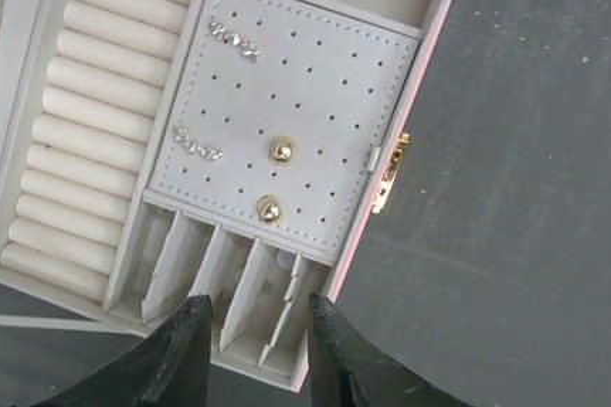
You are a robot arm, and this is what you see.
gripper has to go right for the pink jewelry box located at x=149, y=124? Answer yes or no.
No
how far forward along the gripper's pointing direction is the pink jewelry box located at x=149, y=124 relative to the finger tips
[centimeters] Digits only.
13.1
